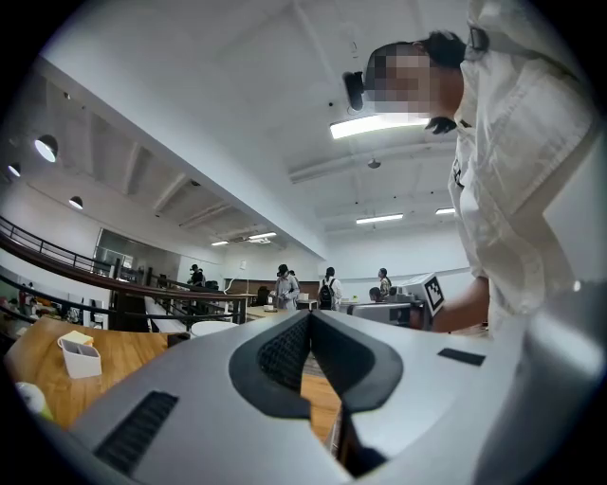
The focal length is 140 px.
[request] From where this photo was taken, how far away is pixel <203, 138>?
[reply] Pixel <203, 138> lies at roughly 1.22 m from the camera.
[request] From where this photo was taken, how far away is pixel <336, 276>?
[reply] Pixel <336, 276> lies at roughly 4.94 m from the camera.
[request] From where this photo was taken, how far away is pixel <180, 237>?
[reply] Pixel <180, 237> lies at roughly 5.16 m from the camera.
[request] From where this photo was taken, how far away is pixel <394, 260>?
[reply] Pixel <394, 260> lies at roughly 4.38 m from the camera.
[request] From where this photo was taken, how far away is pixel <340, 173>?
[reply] Pixel <340, 173> lies at roughly 2.97 m from the camera.
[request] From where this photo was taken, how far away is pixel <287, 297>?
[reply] Pixel <287, 297> lies at roughly 2.51 m from the camera.
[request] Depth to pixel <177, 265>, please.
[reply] The distance between the lens and pixel <177, 265> is 5.01 m.
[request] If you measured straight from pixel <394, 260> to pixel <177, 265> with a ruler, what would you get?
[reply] The distance from pixel <394, 260> to pixel <177, 265> is 8.62 m.
